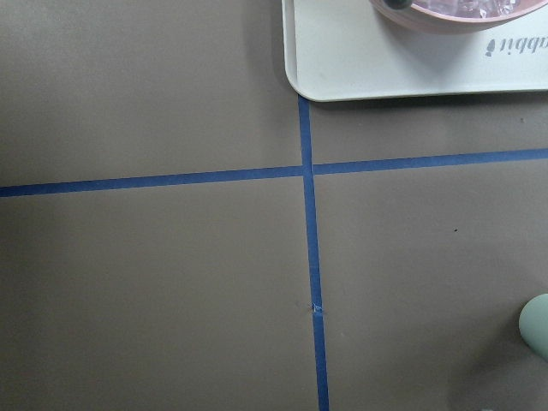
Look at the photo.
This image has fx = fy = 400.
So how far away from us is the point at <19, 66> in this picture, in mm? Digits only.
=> 385
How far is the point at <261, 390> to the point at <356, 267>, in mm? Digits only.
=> 150
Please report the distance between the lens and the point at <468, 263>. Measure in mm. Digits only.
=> 380
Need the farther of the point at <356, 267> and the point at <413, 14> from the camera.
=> point at <356, 267>
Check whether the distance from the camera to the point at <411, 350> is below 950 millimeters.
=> yes
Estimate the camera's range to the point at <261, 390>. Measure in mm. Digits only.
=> 386
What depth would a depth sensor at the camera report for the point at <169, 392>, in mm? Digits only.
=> 387
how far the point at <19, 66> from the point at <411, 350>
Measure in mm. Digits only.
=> 469
